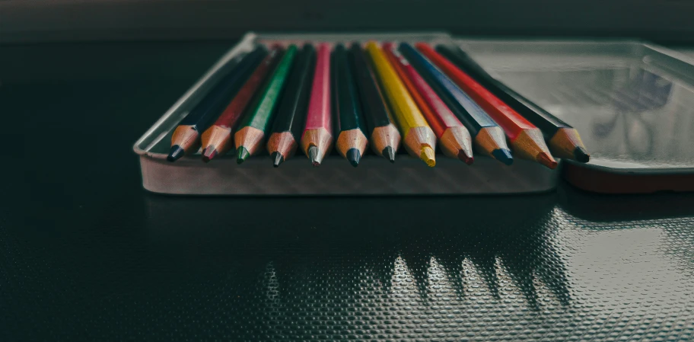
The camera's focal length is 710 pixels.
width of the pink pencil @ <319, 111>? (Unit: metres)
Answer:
About 0.007 m.
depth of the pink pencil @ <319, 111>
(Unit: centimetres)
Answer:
Estimated at 22.2 cm.
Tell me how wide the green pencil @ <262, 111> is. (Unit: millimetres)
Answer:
My estimate is 6 mm.
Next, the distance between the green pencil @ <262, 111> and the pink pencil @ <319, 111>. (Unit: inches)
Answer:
It comes to 0.7 in.
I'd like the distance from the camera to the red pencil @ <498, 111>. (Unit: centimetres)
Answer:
It's roughly 21.9 cm from the lens.
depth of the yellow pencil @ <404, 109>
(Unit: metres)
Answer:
I'd say 0.224 m.
